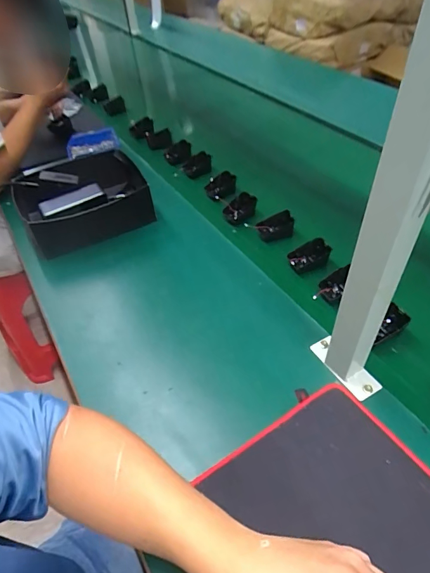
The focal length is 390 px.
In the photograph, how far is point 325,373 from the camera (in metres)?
0.522

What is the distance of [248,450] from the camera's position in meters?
0.458

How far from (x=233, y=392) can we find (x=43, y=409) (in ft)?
0.795

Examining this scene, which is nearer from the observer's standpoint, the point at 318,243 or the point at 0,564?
the point at 0,564

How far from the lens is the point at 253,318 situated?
61.9cm

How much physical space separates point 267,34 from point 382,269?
6.731ft

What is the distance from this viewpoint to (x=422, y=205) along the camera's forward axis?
32.3 cm

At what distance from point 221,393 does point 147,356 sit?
0.400 feet

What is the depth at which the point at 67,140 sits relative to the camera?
87.5 centimetres

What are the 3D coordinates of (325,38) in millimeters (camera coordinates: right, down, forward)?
(519, -1163, 1812)

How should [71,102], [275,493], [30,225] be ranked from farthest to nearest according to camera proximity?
[71,102] → [30,225] → [275,493]

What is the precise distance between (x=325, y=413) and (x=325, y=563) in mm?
219

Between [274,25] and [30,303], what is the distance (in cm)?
176.6

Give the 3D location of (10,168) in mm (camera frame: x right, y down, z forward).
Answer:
(-385, -222, 728)

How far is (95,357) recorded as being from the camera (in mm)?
562

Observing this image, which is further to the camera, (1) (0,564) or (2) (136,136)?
(2) (136,136)

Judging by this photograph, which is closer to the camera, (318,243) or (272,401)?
(272,401)

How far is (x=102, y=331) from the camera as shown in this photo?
1.967ft

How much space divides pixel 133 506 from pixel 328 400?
0.272 meters

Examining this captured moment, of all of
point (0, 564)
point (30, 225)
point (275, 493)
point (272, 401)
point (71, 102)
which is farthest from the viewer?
point (71, 102)

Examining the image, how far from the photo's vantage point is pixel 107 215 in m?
0.690

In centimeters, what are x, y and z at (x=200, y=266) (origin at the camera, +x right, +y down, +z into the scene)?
(-2.6, -3.6, 69.8)

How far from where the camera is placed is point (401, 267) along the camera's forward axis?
382mm
